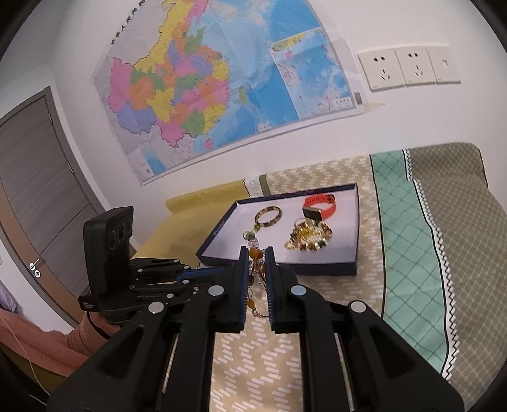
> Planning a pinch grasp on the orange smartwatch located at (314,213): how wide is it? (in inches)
Best guess: 2.5 inches.
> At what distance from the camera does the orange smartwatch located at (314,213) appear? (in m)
I'd estimate 0.342 metres.
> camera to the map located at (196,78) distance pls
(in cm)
Roughly 42.4 centimetres from the viewpoint.
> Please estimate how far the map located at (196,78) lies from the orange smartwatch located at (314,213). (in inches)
17.7 inches or so.
